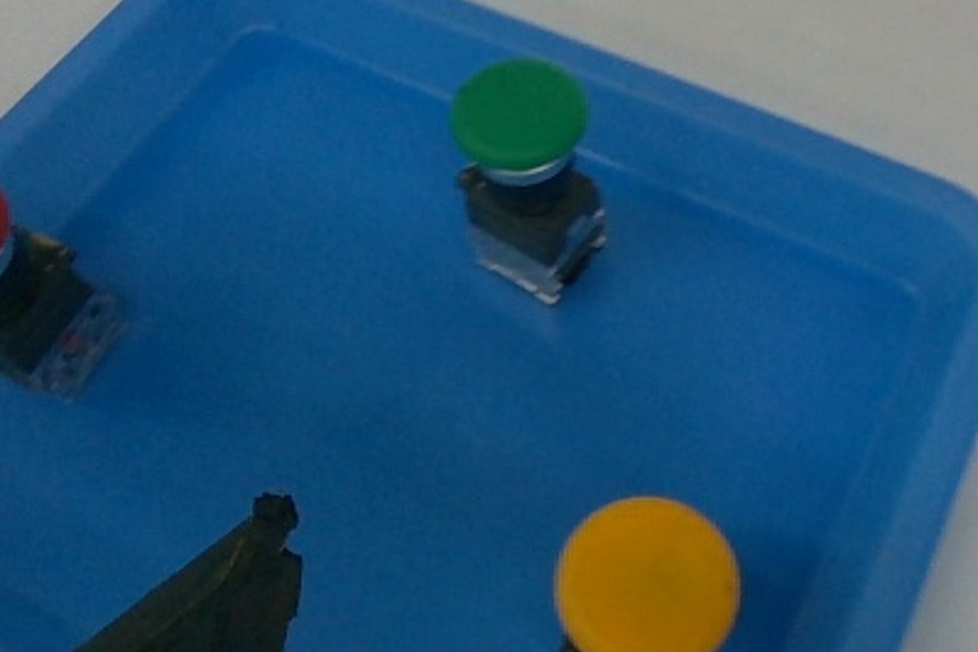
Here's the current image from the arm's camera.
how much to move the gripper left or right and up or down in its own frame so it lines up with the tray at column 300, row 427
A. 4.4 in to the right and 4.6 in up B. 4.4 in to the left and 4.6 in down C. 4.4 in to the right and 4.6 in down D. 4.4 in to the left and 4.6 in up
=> B
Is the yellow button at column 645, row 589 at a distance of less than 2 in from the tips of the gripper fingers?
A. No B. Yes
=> A
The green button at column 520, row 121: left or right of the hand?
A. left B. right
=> A
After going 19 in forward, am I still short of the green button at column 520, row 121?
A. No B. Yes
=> A
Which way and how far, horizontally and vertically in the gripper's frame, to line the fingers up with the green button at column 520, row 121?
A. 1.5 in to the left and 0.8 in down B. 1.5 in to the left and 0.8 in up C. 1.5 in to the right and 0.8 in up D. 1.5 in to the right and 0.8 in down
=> A
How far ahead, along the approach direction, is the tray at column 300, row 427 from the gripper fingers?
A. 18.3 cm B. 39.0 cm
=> A
